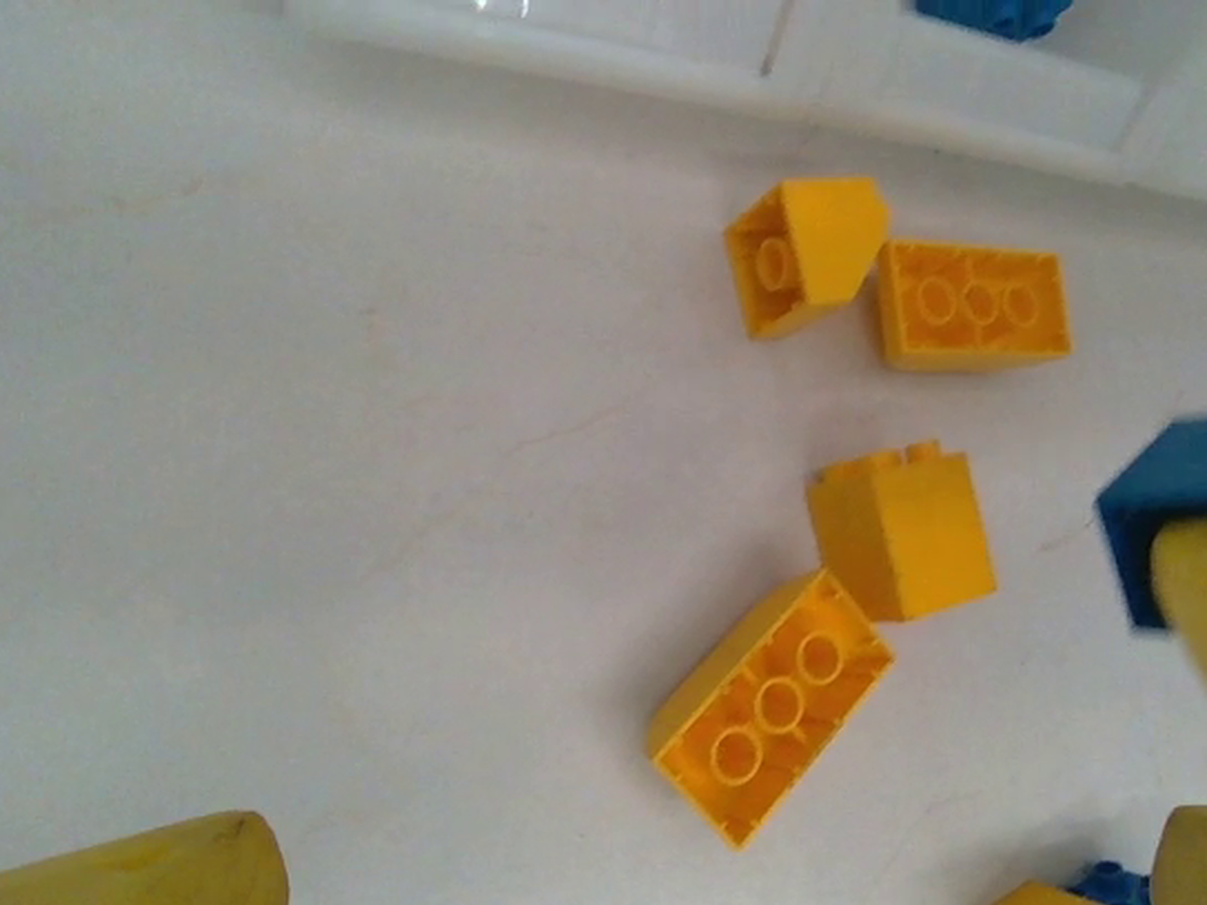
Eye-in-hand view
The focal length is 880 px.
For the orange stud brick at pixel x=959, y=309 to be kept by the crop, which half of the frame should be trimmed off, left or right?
Left.
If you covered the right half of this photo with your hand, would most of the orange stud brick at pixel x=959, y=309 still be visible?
No.
